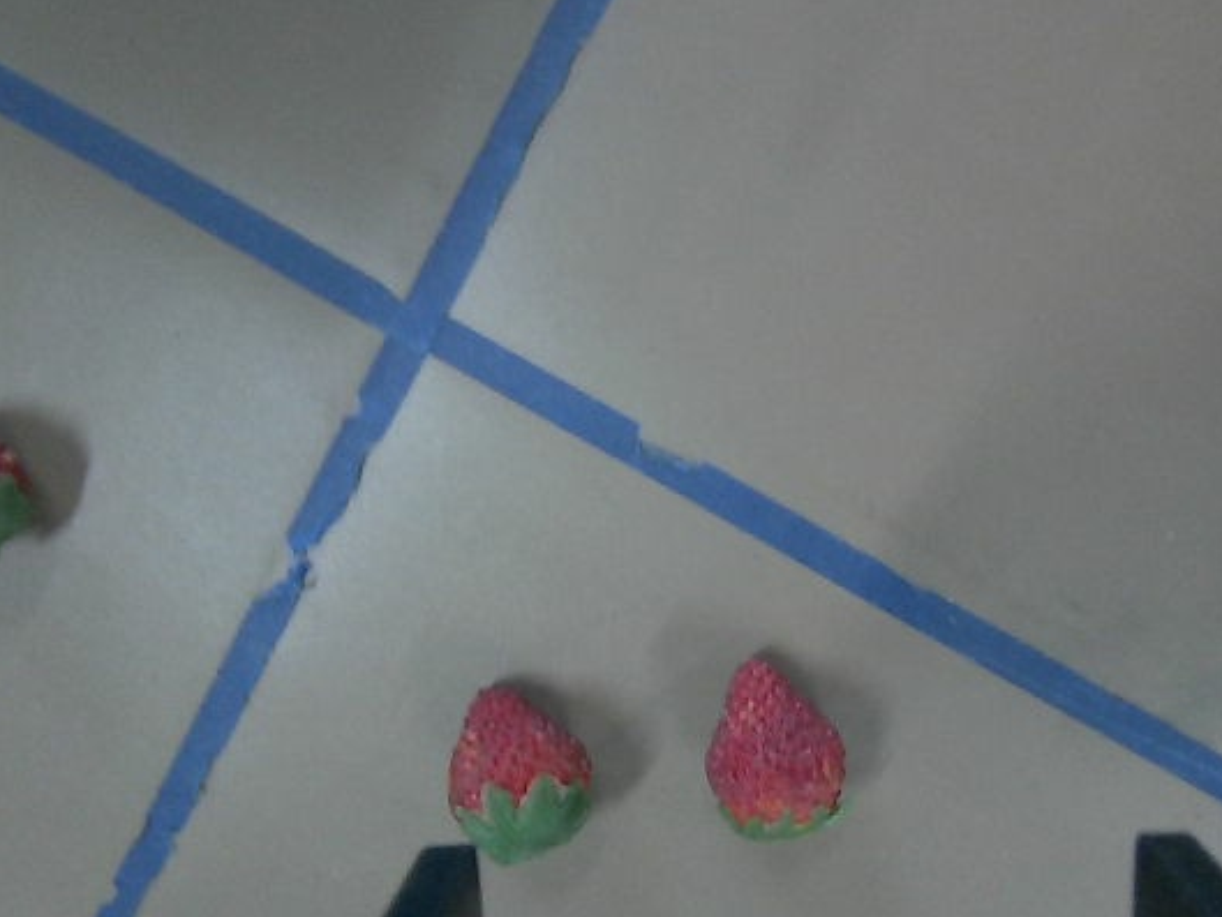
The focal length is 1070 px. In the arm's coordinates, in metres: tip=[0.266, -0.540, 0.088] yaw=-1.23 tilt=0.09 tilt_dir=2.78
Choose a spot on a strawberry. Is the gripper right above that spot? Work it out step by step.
Strawberry: at (518, 770)
Spot straight below the gripper: (797, 671)
Error right in the picture ≈ -0.060 m
Error up in the picture ≈ -0.016 m
Picture right, in the arm's axes = (cos(yaw), sin(yaw)) = (cos(-1.23), sin(-1.23)) = (0.334, -0.942)
Picture up, in the arm's axes = (-sin(yaw), cos(yaw)) = (0.942, 0.334)
Move = error right × picture right + error up × picture up = -0.060 × (0.334, -0.942) + (-0.016) × (0.942, 0.334) = (-0.035, 0.051) m
Target = tip + move = (0.266, -0.540) + (-0.035, 0.051) = (0.231, -0.489) m
Length of the move = √((-0.035)² + 0.051²) = 0.062 m
Lined up (within 0.02 m)? 0.062 ≥ 0.02, so no
